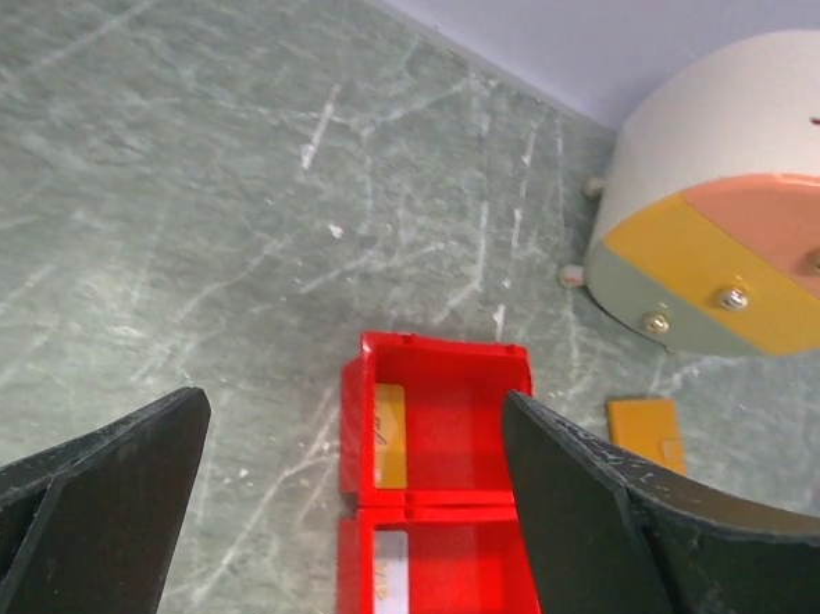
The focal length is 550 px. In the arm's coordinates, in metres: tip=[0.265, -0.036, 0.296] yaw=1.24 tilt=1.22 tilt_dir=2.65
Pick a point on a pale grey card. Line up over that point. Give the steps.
Pale grey card: at (394, 570)
Spot straight below the gripper: (225, 471)
Gap right in the picture ≈ 0.136 m
Gap up in the picture ≈ -0.072 m
Picture right, in the arm's axes = (cos(yaw), sin(yaw)) = (cos(1.24), sin(1.24)) = (0.325, 0.946)
Picture up, in the arm's axes = (-sin(yaw), cos(yaw)) = (-0.946, 0.325)
Move = gap right · picture right + gap up · picture up = 0.136 · (0.325, 0.946) + (-0.072) · (-0.946, 0.325) = (0.112, 0.105) m
New position = tip + move = (0.265, -0.036) + (0.112, 0.105) = (0.377, 0.069) m
Distance to move = √(0.112² + 0.105²) = 0.154 m
Already lined up (within 0.02 m)? 0.154 ≥ 0.02, so no
